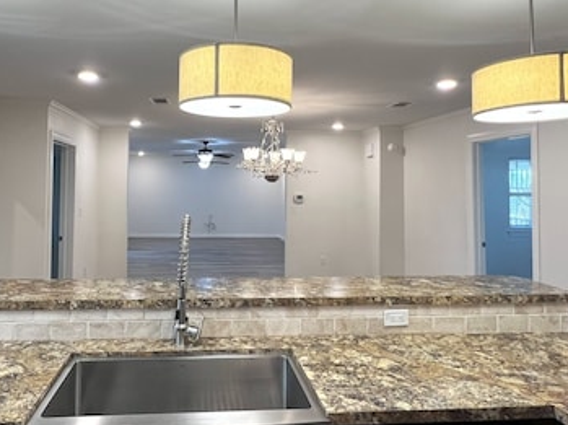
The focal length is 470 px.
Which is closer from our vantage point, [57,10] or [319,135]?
[57,10]

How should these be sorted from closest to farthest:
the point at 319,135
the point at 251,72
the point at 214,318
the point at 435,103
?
the point at 251,72 → the point at 214,318 → the point at 435,103 → the point at 319,135

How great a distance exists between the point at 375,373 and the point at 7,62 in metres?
2.92

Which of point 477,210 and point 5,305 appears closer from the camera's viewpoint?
point 5,305

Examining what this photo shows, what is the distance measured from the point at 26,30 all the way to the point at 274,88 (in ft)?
5.34

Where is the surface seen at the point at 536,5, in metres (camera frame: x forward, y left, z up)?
(2.26, -1.15, 0.96)

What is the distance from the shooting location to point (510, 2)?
7.23ft

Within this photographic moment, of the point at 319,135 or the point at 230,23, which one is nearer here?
the point at 230,23

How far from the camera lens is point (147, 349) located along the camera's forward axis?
1.71 m

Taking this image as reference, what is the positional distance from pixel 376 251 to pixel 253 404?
5223 mm

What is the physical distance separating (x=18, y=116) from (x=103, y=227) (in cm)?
264

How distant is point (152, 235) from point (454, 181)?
29.2ft

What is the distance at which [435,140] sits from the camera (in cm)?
583

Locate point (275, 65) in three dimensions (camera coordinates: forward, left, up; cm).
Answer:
(158, 3, 50)

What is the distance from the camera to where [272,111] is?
1.80m

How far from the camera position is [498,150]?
5.87 meters

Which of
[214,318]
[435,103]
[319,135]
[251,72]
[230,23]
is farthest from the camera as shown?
[319,135]

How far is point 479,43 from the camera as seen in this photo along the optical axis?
2.81 m

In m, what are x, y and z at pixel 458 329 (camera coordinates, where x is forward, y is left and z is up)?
(2.07, -0.69, -0.46)

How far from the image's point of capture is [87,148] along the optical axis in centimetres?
572

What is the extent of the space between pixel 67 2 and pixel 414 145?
508cm

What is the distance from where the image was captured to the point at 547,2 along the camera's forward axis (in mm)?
2226

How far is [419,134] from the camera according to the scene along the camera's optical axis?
618 centimetres
